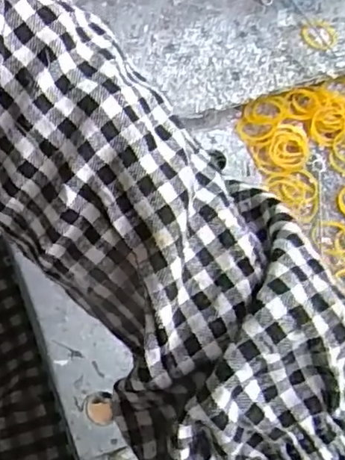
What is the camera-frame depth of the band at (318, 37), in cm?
46.6
